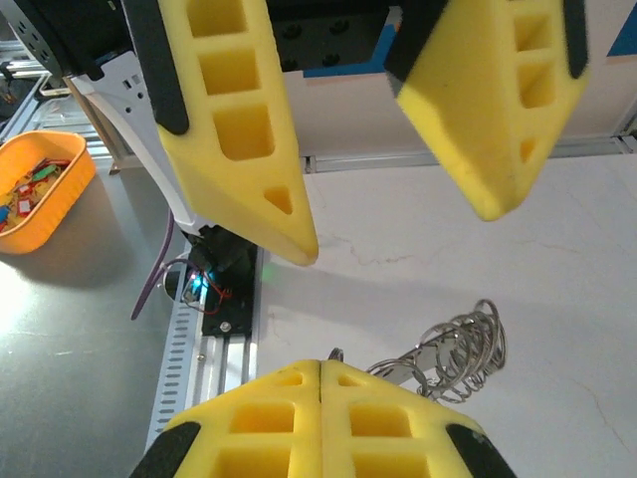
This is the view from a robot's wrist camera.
The scene depth at the spot at 75,294 is 59 centimeters.
The camera sees the spot at 557,170 at a depth of 69 centimeters.
The distance from the camera to the spot at 359,197 exceeds that to the spot at 615,337 by 17 centimeters.
The distance between the camera and the spot at 579,189 comes out to 66 centimeters.
From the spot at 557,170 to the spot at 608,425 it is 43 centimeters.
